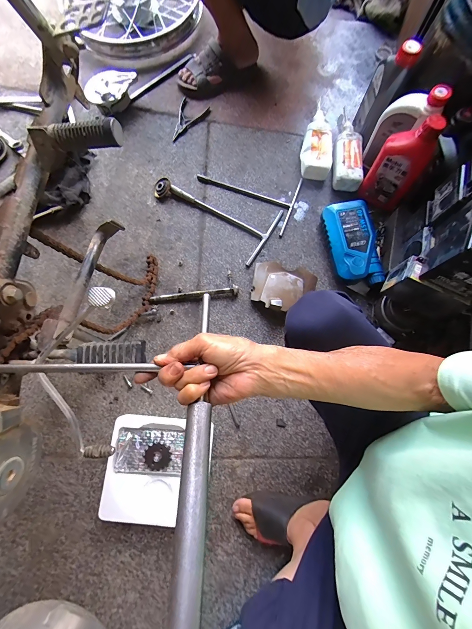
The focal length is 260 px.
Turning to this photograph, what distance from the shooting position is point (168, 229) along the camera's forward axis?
0.756 metres

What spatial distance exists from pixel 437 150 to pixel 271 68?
65.0 centimetres

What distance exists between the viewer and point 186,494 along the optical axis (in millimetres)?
219

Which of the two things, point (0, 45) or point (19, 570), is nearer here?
point (19, 570)

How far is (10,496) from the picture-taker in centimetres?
29.3

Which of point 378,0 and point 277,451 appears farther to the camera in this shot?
point 378,0

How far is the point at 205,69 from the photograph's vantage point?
0.856 m

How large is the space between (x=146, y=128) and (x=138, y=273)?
0.504m

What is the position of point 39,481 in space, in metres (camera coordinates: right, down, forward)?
(-0.449, 0.381, 0.599)

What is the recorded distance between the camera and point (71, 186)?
2.506 feet

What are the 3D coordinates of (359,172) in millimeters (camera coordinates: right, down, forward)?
(345, -399, 735)

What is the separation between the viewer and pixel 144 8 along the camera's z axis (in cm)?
93.5

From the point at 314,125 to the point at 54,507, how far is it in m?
1.198

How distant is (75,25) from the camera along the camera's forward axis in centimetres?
35.3

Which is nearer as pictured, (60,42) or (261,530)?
(60,42)

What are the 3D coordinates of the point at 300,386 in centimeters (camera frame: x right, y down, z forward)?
(6.8, 7.6, 27.6)

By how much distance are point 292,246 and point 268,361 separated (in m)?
0.547

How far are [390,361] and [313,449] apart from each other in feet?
1.399

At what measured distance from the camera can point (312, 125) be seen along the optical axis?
780 mm

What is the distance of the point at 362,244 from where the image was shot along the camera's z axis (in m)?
0.680

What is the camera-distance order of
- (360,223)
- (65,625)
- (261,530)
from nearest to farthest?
(65,625), (261,530), (360,223)

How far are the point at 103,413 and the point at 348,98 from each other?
123.0 centimetres

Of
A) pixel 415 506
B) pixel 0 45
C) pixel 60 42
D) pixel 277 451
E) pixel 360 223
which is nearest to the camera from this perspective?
pixel 415 506
